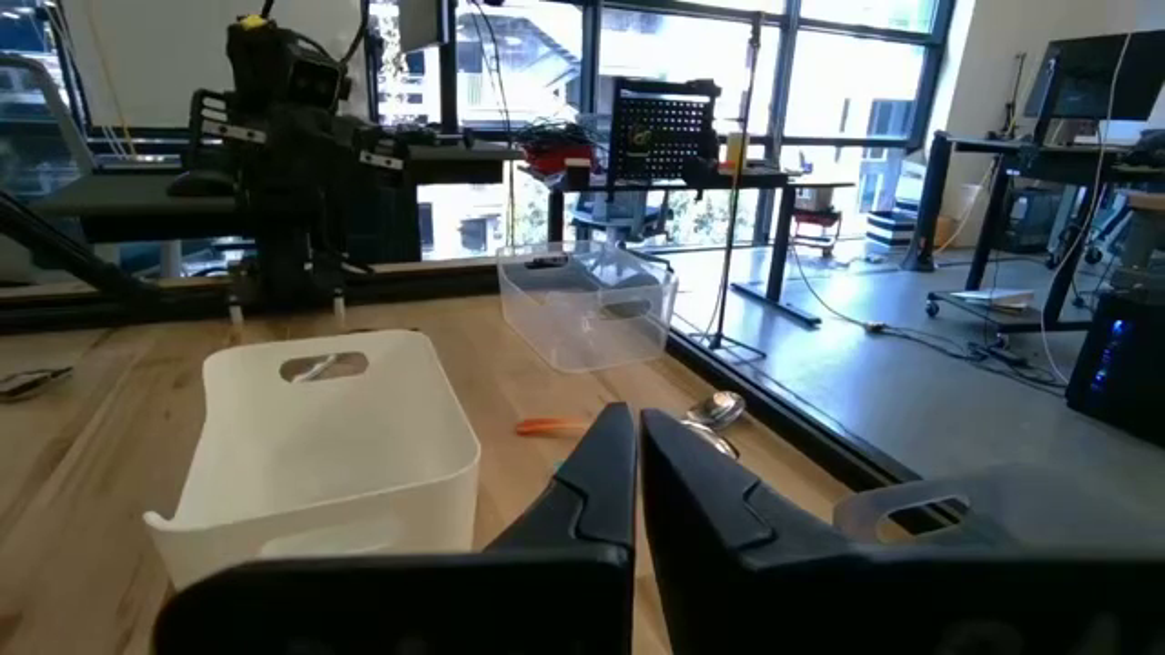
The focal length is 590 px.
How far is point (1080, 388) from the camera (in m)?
2.389
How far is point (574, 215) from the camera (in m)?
3.660
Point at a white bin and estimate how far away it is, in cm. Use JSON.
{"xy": [334, 470], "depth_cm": 39.3}
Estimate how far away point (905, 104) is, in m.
4.800
